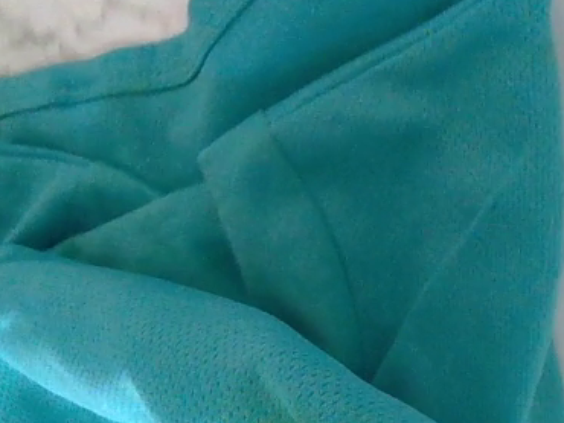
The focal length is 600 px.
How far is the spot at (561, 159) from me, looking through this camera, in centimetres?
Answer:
roughly 12.1 centimeters
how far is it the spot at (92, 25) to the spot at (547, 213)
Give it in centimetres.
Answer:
roughly 14.5 centimeters
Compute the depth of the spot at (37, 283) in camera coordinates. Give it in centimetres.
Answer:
roughly 14.7 centimeters
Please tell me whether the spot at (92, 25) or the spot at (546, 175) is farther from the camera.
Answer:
the spot at (92, 25)
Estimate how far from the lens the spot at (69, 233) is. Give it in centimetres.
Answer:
roughly 19.8 centimeters
